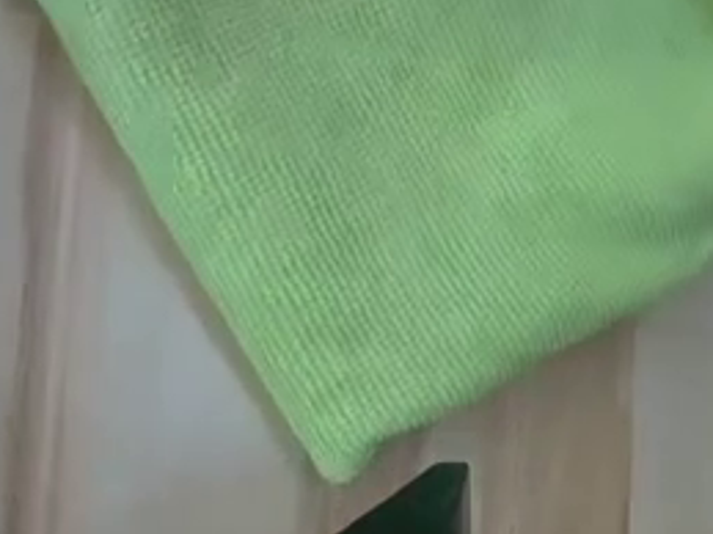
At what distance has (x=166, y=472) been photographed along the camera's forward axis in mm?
193

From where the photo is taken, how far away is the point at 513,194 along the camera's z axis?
0.681 ft

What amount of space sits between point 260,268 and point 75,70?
0.055 metres

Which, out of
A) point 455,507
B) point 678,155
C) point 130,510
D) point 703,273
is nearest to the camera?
point 455,507

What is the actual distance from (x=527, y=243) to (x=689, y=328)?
0.064m

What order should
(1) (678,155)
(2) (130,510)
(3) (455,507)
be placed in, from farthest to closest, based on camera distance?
(1) (678,155)
(2) (130,510)
(3) (455,507)

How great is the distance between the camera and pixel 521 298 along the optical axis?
20.3cm

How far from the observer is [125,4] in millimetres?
208

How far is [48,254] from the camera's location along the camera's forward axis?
195 mm

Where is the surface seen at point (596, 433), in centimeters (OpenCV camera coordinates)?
(6.2, 4.3, 22.2)

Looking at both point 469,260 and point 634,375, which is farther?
point 634,375

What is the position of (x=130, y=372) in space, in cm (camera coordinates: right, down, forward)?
(-4.5, 2.2, 19.5)

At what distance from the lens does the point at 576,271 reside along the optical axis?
205mm

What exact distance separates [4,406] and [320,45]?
0.328ft

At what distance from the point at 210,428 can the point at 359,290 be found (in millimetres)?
43

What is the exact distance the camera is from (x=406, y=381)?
7.79 inches

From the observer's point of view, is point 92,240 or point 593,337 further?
point 593,337

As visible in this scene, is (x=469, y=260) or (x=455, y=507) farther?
(x=469, y=260)

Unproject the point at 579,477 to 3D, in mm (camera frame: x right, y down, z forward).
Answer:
(57, 54, 219)

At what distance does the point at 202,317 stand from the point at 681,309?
0.414 ft

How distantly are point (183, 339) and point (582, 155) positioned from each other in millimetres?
100

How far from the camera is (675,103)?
21.5 centimetres

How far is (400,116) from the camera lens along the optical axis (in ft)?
0.689
